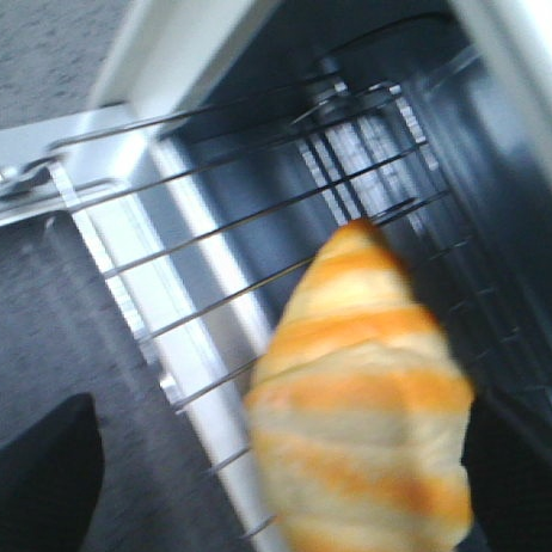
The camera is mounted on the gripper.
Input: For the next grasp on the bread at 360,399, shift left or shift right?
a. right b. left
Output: a.
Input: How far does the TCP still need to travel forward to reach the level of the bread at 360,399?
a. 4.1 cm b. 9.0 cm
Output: a.
